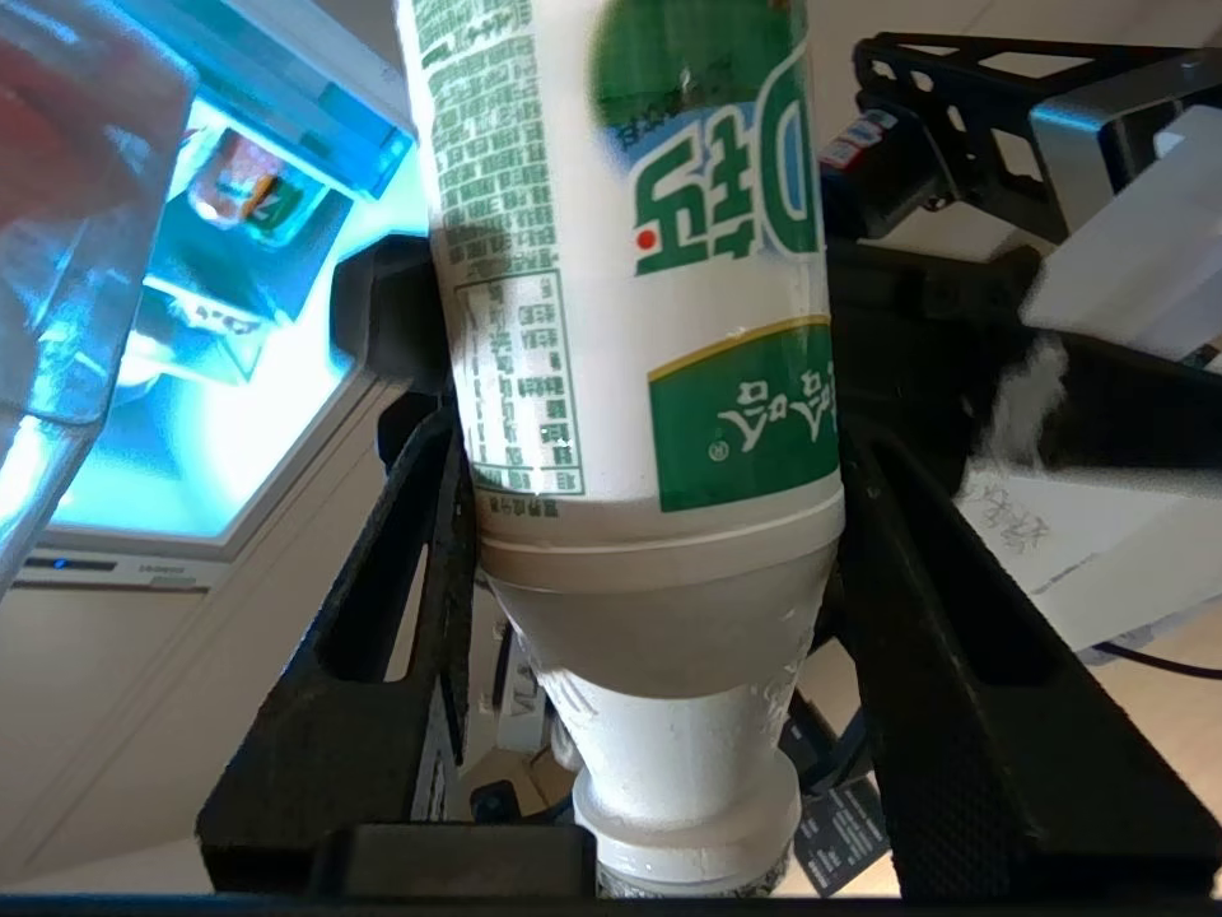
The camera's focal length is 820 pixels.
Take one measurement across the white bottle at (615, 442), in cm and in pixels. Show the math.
Real size ~ 4.3 cm
Edge pixels: (468, 457), (837, 421)
Apparent size = sqrt((837 - 468)**2 + (457 - 421)**2) = 371 px
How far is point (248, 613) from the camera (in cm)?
115.4
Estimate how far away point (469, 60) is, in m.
0.09
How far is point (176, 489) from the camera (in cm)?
103.3
